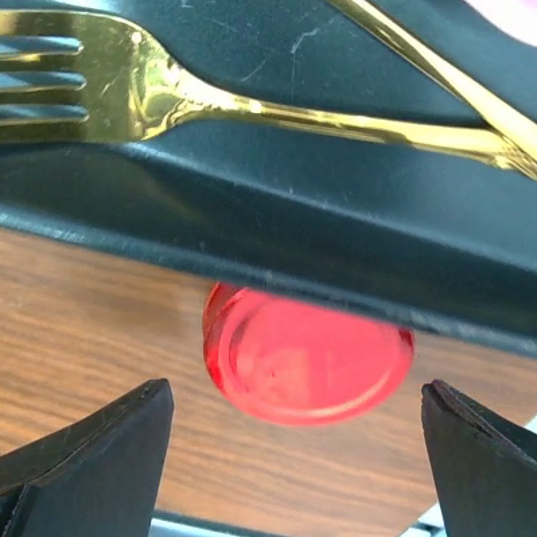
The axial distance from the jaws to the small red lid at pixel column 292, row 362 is 1.4 cm.
